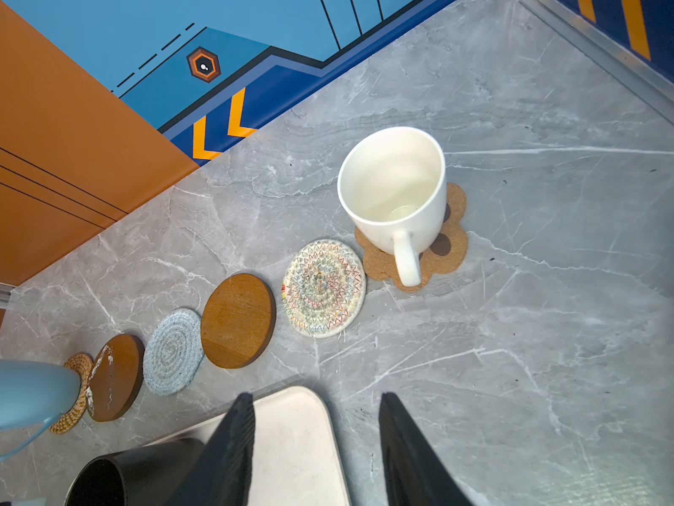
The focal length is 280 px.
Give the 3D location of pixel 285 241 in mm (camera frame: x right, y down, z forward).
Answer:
(-69, -15, 373)

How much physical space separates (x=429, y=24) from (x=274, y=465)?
0.55 meters

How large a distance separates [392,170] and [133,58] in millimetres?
394

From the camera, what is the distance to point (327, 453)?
0.870 feet

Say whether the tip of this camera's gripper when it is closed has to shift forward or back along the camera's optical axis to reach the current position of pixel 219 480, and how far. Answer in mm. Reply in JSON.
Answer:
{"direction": "back", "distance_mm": 33}

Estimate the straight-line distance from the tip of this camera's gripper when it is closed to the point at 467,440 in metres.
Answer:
0.20

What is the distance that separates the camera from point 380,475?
0.815 ft

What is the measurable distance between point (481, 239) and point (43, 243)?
0.83 meters

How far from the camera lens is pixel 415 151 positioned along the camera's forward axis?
0.781ft

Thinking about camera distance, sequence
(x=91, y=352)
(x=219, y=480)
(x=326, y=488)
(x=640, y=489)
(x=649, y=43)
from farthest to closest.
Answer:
1. (x=91, y=352)
2. (x=649, y=43)
3. (x=326, y=488)
4. (x=640, y=489)
5. (x=219, y=480)

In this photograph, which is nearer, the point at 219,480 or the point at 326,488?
the point at 219,480

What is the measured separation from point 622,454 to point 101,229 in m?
0.83

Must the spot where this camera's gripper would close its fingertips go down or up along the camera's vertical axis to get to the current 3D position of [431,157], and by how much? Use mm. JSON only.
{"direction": "up", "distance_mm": 119}

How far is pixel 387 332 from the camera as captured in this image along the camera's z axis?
0.29 m

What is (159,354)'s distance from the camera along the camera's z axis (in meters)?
0.38

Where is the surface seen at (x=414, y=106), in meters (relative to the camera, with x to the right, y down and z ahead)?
(0.099, -0.179, 0.369)

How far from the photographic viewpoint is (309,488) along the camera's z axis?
0.26 metres

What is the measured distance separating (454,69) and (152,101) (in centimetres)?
44.2

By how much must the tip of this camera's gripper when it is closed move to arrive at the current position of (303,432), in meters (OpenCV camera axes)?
(-0.027, 0.115, 0.184)

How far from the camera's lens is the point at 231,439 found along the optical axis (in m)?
0.07

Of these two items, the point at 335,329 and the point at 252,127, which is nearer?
the point at 335,329

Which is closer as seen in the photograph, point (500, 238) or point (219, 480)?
point (219, 480)

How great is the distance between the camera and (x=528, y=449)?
222 millimetres

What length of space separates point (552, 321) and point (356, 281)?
0.17m

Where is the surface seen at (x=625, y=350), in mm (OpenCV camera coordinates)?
(210, 66, 222)

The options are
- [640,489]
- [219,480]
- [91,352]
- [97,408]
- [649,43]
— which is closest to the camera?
[219,480]

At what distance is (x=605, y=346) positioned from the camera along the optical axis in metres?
0.23
